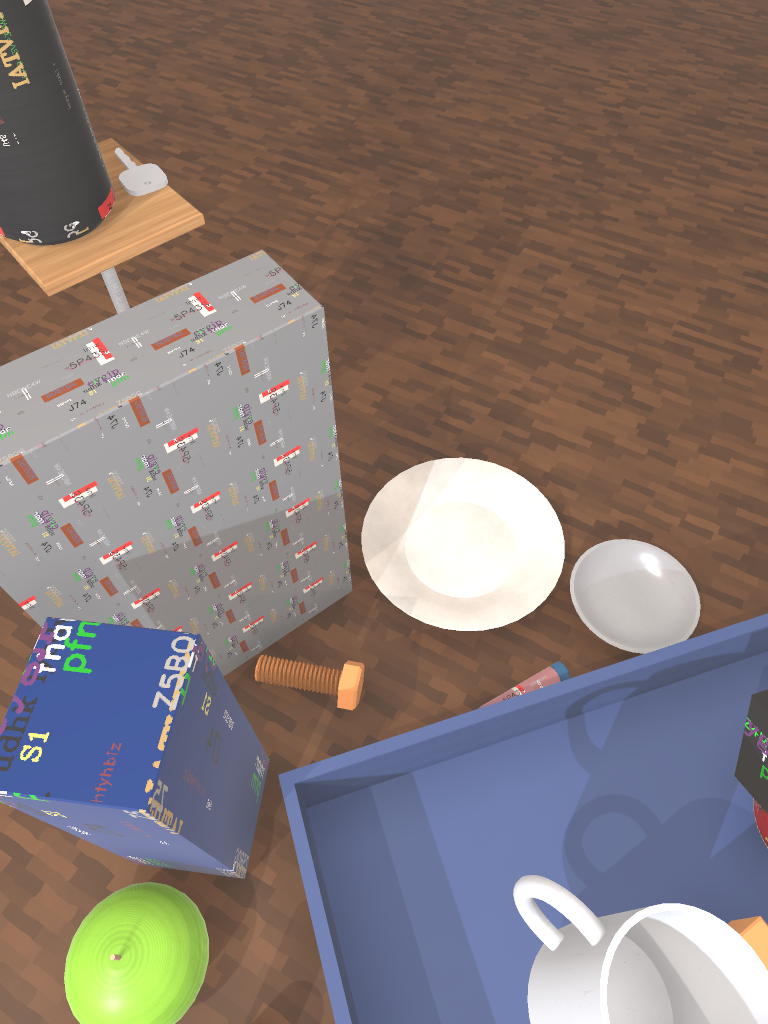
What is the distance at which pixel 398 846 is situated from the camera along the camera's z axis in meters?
0.46

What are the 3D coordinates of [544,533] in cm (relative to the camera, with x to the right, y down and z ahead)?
(13.3, 1.8, 58.0)

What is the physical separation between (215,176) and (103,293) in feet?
0.81

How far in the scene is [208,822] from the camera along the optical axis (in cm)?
35.7

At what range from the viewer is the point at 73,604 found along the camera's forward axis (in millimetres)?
362

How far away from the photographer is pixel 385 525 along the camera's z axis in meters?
0.59

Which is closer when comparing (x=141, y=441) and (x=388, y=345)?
(x=141, y=441)

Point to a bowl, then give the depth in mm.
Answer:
(634, 595), 560 mm

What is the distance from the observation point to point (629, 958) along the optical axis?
0.38 meters

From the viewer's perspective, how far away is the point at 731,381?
2.276 ft

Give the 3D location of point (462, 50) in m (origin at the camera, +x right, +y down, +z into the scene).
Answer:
(0.122, -0.717, 1.088)

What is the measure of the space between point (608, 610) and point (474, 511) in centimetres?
13.7

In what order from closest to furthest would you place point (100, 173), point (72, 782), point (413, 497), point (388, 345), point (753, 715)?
point (72, 782), point (100, 173), point (753, 715), point (413, 497), point (388, 345)

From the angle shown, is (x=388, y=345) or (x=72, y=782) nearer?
(x=72, y=782)

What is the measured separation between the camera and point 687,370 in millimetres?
703

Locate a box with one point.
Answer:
(134, 747)

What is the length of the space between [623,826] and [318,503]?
29.5 centimetres

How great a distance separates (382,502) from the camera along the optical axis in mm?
595

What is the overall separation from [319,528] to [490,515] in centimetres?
19.2
